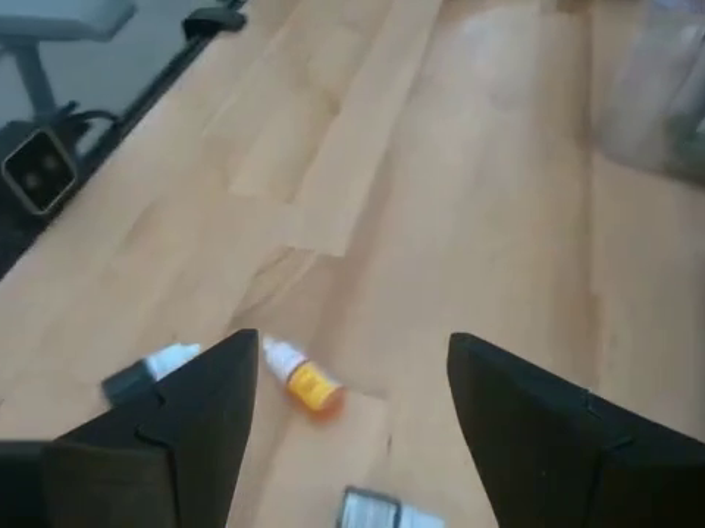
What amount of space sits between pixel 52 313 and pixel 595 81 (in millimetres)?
431

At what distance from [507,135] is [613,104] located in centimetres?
7.2

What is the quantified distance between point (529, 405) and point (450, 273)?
20.8cm

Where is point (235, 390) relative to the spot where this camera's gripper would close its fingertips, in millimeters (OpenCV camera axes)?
(-24, 4, -25)

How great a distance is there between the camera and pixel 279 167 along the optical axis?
336 millimetres

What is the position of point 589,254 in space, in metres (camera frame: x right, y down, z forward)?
(0.139, -0.006, 0.291)

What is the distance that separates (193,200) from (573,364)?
0.248m

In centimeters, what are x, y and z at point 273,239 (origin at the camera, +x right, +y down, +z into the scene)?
(-4.9, -1.5, 29.6)

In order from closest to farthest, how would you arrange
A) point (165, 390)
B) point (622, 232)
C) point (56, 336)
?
point (165, 390)
point (56, 336)
point (622, 232)

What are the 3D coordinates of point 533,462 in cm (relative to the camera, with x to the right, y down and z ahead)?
(2.7, 3.0, 7.4)

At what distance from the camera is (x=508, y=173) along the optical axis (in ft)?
1.088

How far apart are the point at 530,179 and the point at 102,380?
29.0cm

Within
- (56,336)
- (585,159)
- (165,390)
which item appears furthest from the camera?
(585,159)

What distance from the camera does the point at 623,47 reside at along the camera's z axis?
0.429 m

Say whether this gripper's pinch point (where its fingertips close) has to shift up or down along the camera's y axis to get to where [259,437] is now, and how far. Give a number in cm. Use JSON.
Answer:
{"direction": "down", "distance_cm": 6.3}

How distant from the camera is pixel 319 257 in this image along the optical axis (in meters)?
0.288

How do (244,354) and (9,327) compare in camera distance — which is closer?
(244,354)

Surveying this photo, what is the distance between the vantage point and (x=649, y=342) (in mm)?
255

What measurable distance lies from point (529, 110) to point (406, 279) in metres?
0.190

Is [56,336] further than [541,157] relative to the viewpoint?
No

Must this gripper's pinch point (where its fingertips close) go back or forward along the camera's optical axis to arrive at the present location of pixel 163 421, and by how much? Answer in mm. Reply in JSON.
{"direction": "back", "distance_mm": 47}

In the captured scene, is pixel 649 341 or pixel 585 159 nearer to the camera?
pixel 649 341

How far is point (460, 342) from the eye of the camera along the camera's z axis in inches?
4.08

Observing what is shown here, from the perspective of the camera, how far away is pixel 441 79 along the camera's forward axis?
40.1cm

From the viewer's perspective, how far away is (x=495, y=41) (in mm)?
437

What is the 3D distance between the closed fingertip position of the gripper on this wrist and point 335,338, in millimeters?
148

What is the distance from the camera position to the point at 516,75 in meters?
0.404
